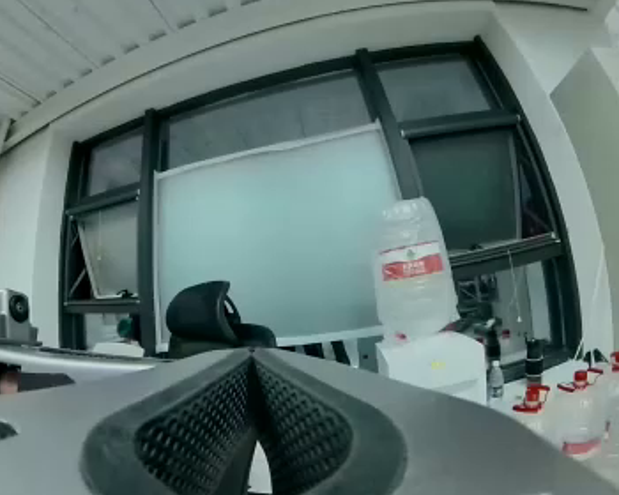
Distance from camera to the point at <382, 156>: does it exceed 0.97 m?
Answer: Yes
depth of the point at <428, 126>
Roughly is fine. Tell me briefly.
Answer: Somewhere near 1.5 m.
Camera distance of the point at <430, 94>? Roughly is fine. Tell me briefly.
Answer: The depth is 1.7 m.
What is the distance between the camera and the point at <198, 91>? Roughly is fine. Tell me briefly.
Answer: 1.7 m from the camera.
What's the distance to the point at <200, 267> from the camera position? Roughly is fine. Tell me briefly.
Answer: Approximately 1.6 m.
